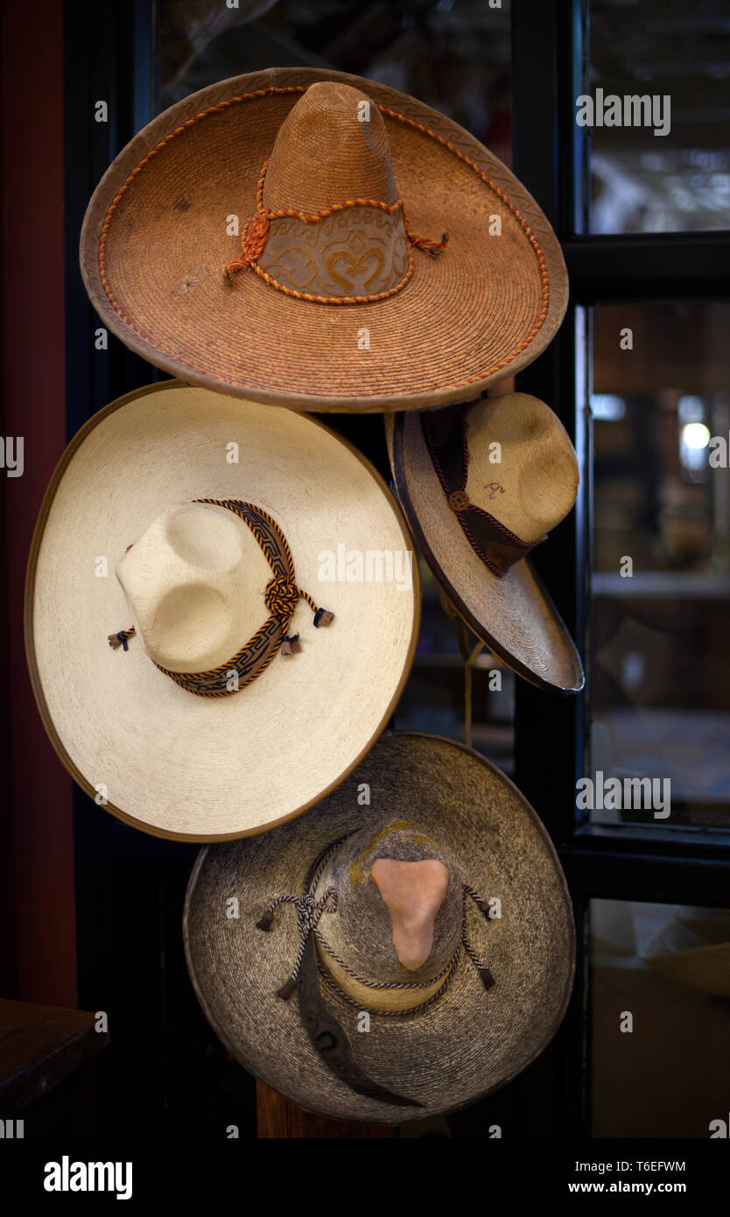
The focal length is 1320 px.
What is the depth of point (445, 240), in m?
1.535
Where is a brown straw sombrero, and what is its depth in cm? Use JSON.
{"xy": [321, 247], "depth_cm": 142.2}
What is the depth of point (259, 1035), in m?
1.512
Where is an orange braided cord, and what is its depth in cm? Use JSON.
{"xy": [261, 236], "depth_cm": 143.7}
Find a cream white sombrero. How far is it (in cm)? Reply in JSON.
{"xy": [215, 611], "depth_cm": 139.0}
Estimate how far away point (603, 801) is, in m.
1.932
